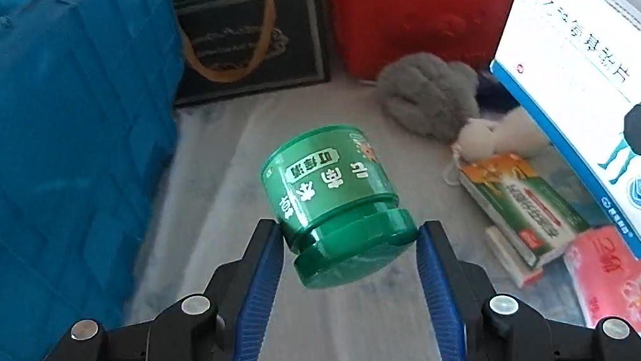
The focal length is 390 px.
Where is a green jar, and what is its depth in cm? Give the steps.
Pixel: (328, 189)
Edge pixels: (283, 230), (388, 178)
Size in the image = sqrt((388 - 283)^2 + (230 - 178)^2) = 117 px
Real size: about 3.6 cm
Depth = focal length * real size / size in the image = 390 * 3.6 / 117 = 12.0 cm
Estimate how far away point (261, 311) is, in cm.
9.1
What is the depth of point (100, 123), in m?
0.265
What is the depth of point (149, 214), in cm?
33.0
